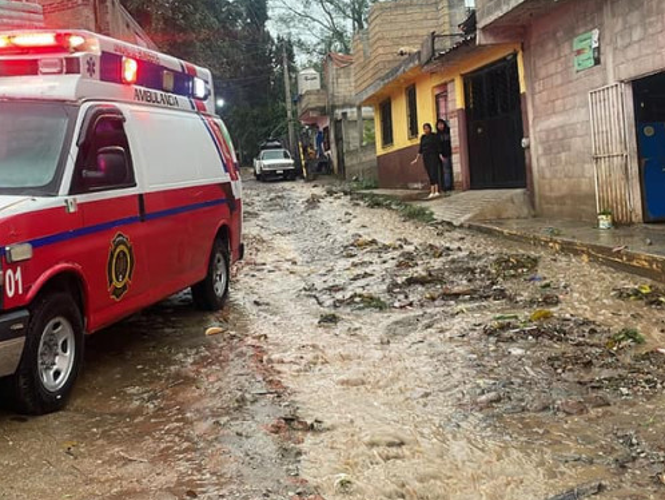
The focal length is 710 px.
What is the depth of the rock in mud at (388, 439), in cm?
366.3
